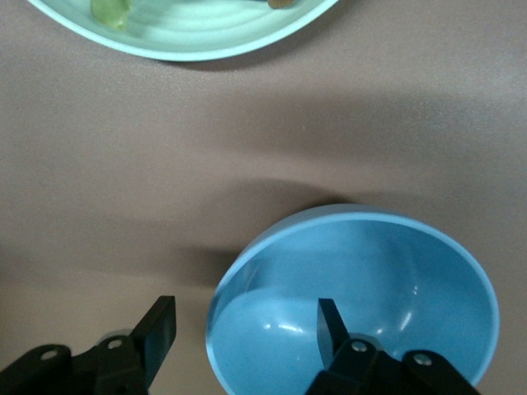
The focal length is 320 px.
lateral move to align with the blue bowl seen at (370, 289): 7 cm to the right.
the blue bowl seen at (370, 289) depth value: 20 cm.
